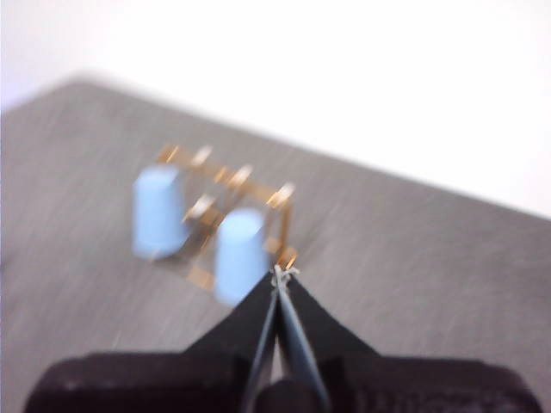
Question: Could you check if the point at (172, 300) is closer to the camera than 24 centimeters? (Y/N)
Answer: N

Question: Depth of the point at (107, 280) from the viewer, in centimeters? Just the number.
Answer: 61

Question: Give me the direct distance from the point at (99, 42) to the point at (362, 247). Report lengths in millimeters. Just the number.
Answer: 855

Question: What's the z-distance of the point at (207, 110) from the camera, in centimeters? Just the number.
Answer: 101

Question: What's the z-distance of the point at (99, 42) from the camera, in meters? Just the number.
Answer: 1.01

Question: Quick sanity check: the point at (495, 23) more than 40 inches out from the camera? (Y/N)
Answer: N

